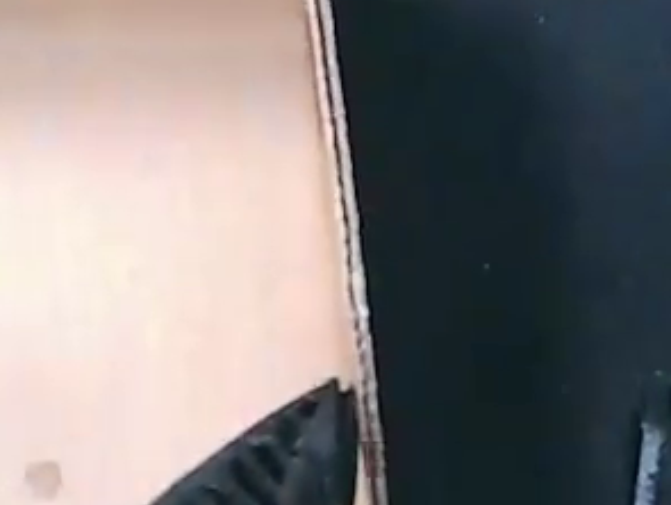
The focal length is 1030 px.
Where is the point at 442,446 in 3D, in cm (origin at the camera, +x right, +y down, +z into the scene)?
(1.8, 3.3, 17.3)

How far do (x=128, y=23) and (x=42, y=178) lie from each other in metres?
0.029

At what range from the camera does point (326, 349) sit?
173 millimetres

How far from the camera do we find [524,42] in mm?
169

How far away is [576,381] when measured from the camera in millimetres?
169

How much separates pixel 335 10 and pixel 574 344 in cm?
6.8

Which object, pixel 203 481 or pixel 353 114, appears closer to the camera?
pixel 203 481

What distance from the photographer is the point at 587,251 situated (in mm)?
168

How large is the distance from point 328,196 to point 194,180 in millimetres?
22

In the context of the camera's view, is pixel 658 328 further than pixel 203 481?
Yes

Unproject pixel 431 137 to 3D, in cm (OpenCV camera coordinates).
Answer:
(1.6, -1.9, 17.2)

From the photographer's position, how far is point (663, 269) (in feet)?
0.548

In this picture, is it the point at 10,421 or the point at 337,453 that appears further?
the point at 10,421

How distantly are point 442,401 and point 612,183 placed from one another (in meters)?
0.046

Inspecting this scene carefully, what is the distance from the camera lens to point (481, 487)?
17.2 centimetres

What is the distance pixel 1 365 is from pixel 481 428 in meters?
0.080

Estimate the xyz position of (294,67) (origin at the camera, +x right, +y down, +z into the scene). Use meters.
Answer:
(-0.007, -0.030, 0.173)

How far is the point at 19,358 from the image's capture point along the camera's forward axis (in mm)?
177

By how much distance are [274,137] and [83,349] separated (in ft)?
0.154

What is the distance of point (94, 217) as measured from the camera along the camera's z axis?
6.91 inches

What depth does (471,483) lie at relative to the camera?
0.565ft
